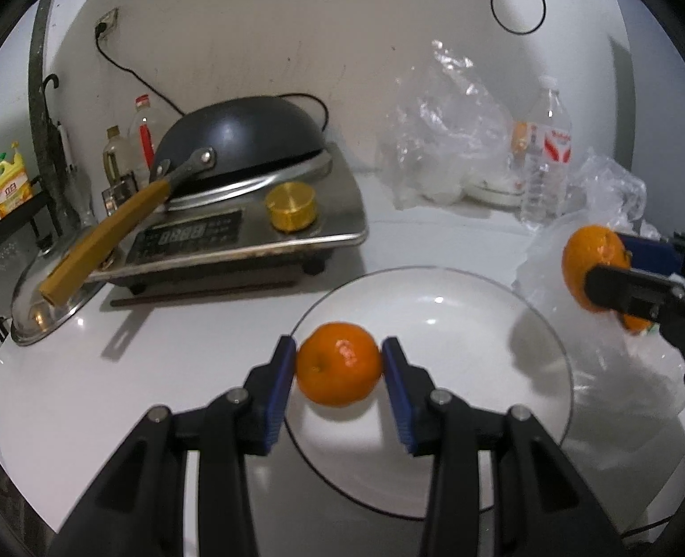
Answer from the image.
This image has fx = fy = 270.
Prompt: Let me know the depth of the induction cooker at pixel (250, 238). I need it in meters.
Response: 0.20

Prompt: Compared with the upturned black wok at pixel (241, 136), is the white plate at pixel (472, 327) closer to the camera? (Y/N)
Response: Y.

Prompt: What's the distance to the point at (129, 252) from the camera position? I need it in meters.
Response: 0.21

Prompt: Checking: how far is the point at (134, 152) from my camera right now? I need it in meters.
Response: 0.40

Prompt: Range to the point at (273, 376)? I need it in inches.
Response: 4

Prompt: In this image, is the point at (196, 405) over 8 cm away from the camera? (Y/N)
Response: Y.

